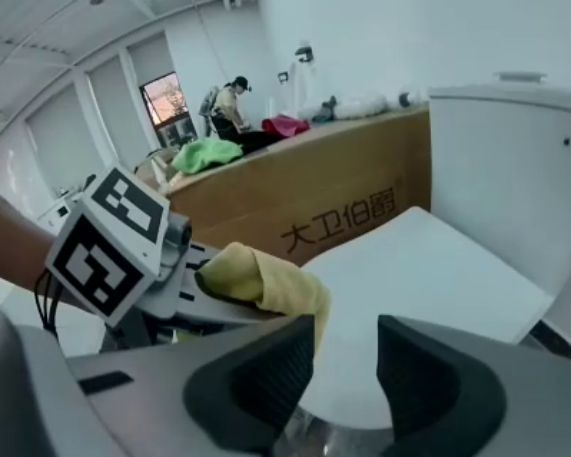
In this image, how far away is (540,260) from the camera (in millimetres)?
200

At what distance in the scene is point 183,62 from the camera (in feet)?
9.605

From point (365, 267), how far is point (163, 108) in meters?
4.245

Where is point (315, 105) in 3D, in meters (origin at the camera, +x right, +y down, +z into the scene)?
(0.094, -0.454, 0.721)

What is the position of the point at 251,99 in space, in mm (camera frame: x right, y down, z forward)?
(-650, -2083, 3282)

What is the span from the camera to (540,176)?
0.167m

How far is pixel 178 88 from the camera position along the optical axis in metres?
3.173

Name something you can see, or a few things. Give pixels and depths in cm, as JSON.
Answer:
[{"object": "cloth", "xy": [262, 275], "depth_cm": 19.0}]

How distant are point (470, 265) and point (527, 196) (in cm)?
15.5

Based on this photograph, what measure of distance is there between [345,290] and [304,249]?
0.218m

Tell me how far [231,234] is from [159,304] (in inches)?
15.36

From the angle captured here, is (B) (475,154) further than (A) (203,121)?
No

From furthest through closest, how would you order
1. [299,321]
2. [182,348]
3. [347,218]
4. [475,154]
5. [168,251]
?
1. [347,218]
2. [475,154]
3. [168,251]
4. [299,321]
5. [182,348]

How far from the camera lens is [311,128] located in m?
0.679

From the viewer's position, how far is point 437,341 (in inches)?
2.50

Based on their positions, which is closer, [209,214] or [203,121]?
[209,214]

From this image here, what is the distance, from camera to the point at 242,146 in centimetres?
57.7

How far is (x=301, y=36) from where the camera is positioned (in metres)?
1.418
